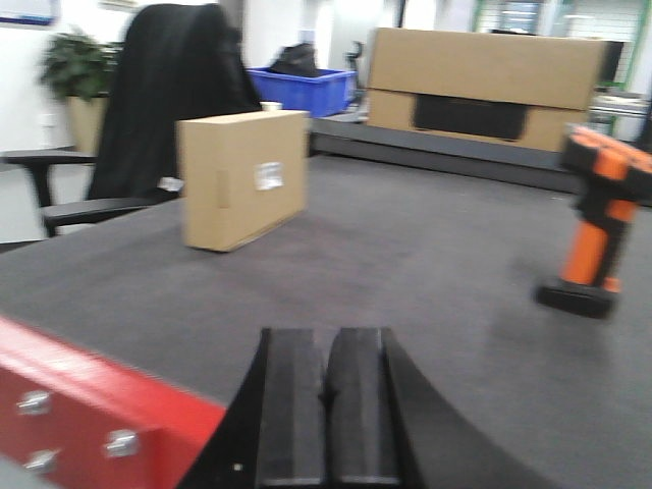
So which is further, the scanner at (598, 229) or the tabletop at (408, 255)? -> the tabletop
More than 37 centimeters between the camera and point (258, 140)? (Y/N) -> Y
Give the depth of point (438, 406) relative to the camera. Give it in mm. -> 88 millimeters
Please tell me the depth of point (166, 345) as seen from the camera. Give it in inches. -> 16.0 inches
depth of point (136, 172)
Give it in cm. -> 125.3 centimeters
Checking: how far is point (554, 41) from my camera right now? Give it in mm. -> 1114 millimeters
